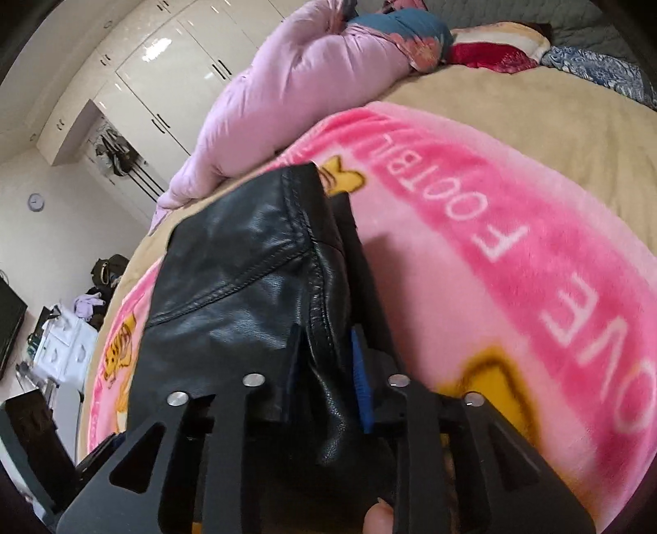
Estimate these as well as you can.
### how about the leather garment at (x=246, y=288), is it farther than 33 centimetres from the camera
Nope

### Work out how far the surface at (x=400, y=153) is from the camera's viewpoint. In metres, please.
0.287 metres

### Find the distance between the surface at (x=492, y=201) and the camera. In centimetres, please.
17.4 centimetres

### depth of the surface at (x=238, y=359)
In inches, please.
4.9 inches

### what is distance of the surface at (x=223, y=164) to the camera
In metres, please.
0.709 metres

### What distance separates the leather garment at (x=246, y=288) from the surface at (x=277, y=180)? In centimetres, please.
8.3 centimetres

